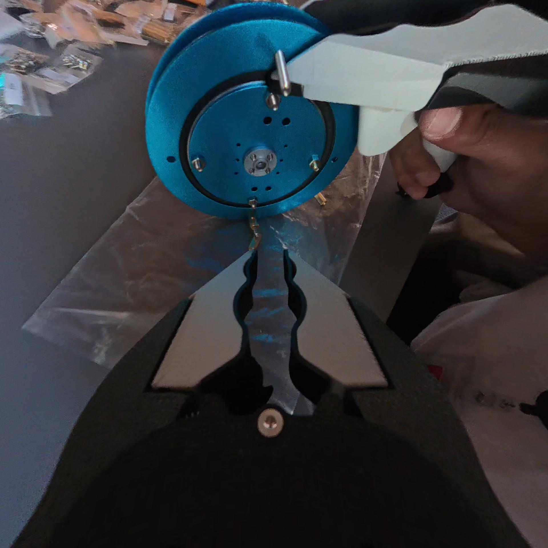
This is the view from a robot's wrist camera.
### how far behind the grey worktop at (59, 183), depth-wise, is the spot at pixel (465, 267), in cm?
About 17.9 cm

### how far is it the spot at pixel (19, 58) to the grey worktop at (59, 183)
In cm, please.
About 15.4 cm

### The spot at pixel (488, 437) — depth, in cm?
About 16.7 cm

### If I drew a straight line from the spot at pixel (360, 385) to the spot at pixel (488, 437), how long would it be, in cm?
About 18.9 cm

